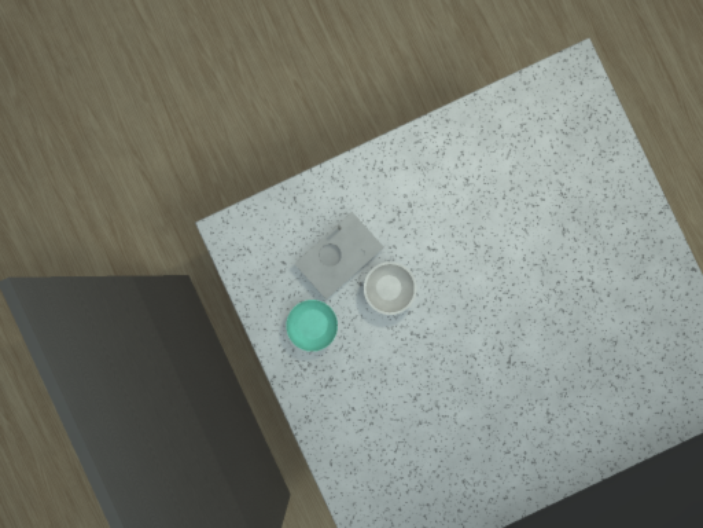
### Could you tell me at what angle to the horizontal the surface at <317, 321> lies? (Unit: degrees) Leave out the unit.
1

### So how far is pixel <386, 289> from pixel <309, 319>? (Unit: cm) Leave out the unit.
16

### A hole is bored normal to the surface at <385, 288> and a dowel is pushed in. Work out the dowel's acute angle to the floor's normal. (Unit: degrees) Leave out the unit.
1

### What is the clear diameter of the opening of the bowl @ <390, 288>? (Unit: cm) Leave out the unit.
9

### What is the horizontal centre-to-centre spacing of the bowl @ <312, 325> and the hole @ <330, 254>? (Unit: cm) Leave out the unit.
14

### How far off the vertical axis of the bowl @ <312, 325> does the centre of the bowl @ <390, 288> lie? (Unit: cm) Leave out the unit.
17

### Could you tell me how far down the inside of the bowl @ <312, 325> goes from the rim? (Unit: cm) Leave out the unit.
3

